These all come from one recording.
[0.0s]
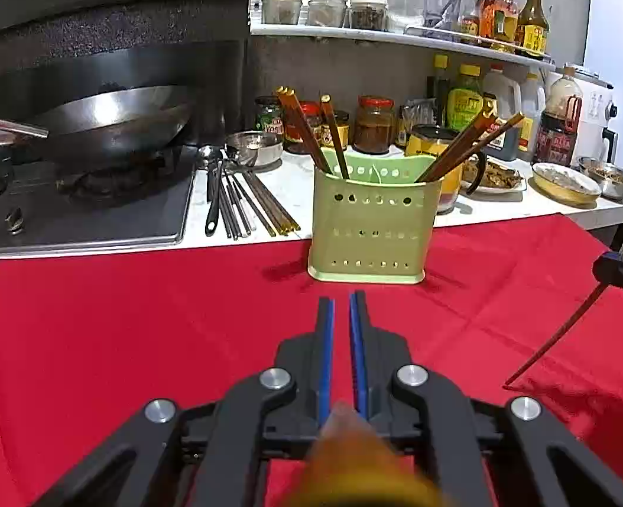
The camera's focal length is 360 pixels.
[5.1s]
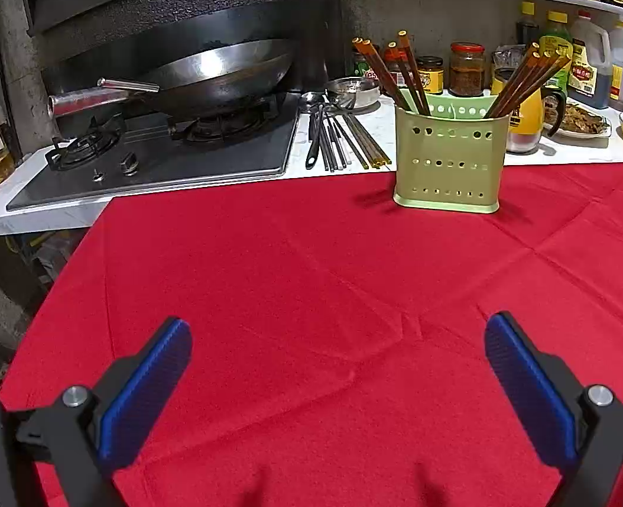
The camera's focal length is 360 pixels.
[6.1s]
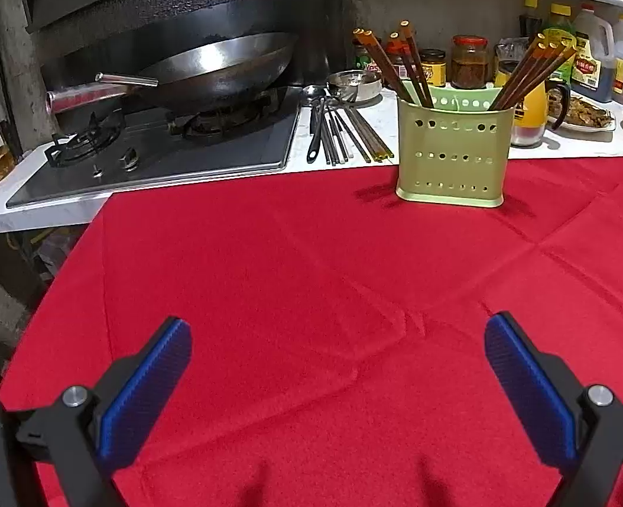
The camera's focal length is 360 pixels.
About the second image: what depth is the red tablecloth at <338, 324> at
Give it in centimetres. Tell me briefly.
Depth: 33.7 centimeters.
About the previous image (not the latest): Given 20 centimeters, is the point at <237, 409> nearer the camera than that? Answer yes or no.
No
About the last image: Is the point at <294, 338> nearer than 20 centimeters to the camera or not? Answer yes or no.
No
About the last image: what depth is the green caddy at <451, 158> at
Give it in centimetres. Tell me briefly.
Close to 39.5 centimeters.
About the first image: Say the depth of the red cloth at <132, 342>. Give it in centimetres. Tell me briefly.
I'd estimate 32.5 centimeters.
